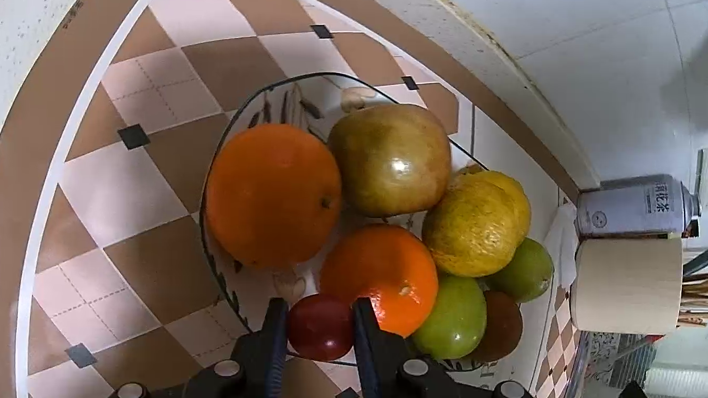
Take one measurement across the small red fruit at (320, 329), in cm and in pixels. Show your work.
Real span ≈ 2.6 cm
Edges: (319, 361), (322, 293)
Apparent span = √((322 − 319)² + (361 − 293)²) = 68 px
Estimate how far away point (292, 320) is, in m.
0.11
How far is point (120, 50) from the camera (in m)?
0.14
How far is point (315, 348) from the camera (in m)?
0.11
